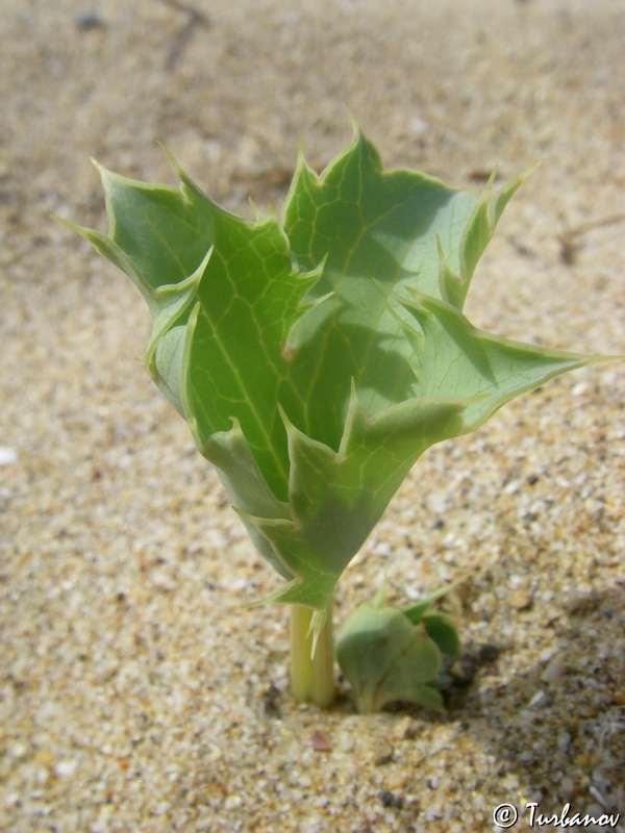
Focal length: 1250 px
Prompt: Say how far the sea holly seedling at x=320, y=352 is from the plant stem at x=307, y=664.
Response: 45 mm.

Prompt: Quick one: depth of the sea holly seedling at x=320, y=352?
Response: 151 mm.

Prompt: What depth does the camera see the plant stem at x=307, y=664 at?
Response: 168 mm.

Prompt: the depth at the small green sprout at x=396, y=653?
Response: 164 mm.

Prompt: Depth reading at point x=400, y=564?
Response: 193 mm.

